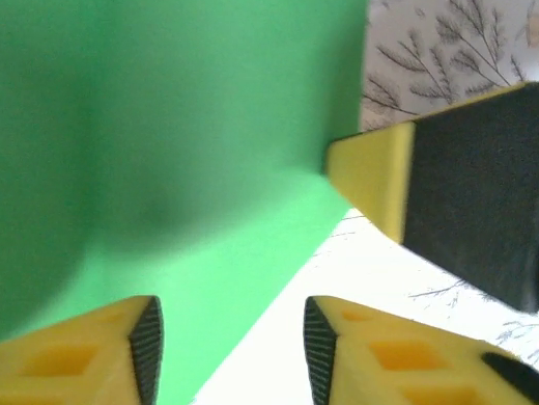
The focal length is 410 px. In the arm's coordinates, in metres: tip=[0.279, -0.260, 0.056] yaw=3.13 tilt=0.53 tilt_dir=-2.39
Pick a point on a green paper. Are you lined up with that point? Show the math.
Green paper: pixel (123, 92)
Spot straight below the gripper: (182, 259)
Gap right in the image ≈ -0.017 m
Gap up in the image ≈ 0.054 m
Image right, in the arm's axes = (cos(yaw), sin(yaw)) = (cos(3.13), sin(3.13)) = (-1.000, 0.012)
Image up, in the arm's axes = (-sin(yaw), cos(yaw)) = (-0.012, -1.000)
Move = gap right * image right + gap up * image up = -0.017 * (-1.000, 0.012) + 0.054 * (-0.012, -1.000) = (0.016, -0.054) m
Target = tip + move = (0.279, -0.260) + (0.016, -0.054) = (0.295, -0.314) m
Distance to move = sqrt(0.016^2 + (-0.054)^2) = 0.056 m
Lined up (within 0.02 m)? 0.056 >= 0.02, so no
